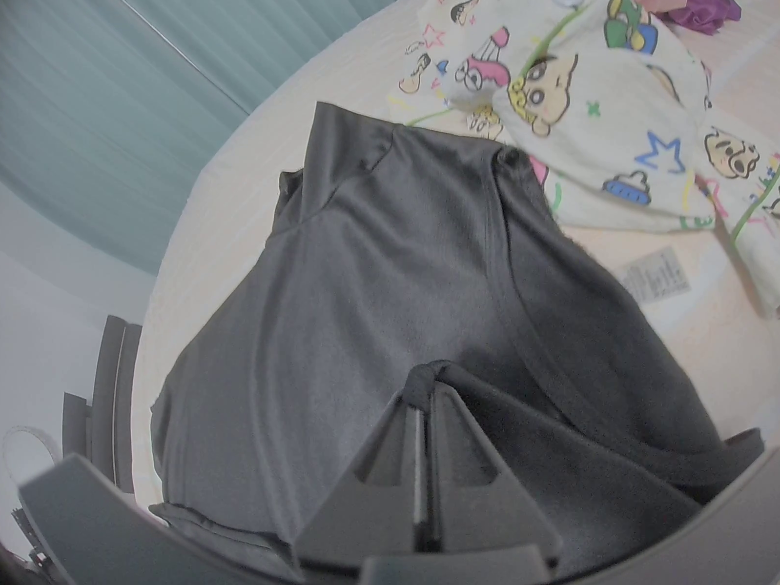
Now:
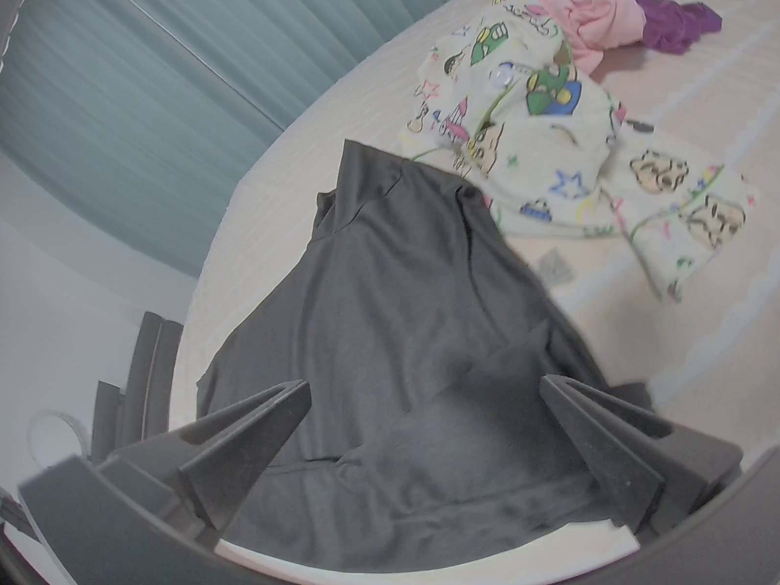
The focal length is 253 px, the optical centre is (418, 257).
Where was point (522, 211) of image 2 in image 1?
[605, 187]
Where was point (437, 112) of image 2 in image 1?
[443, 63]
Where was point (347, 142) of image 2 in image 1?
[320, 104]
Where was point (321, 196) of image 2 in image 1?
[285, 176]
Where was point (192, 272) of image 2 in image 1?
[154, 271]
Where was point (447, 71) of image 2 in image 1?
[454, 19]
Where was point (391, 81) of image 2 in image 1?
[372, 51]
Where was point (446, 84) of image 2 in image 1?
[454, 32]
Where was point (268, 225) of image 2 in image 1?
[226, 216]
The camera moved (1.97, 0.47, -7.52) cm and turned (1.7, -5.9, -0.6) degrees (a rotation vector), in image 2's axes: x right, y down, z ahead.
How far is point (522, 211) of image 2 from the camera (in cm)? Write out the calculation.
Same point in image 1: (605, 187)
Lens distortion: too large to triangulate
Estimated depth ~ 15.7 cm
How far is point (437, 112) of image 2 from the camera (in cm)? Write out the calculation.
Same point in image 1: (443, 63)
Lens distortion: too large to triangulate
Estimated depth ~ 25.1 cm
